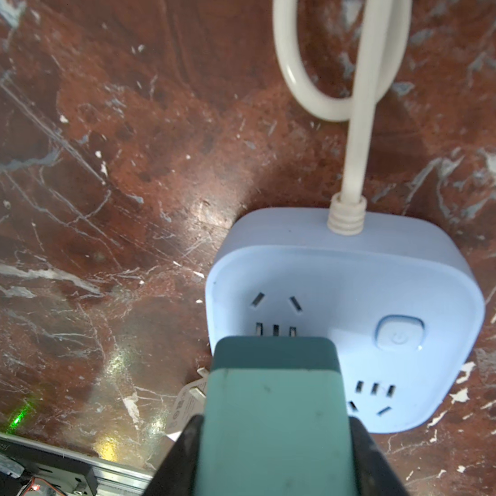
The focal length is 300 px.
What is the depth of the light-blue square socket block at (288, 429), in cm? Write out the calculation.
True size ≈ 3.8 cm
Opposite edges: (201, 429), (349, 429)
Size in the image = 349 - 201 = 148 px
Depth = focal length · true size / size in the image = 300 · 3.8 / 148 = 7.7 cm
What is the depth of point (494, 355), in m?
0.15
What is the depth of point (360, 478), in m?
0.07
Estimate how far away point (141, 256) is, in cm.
14.7
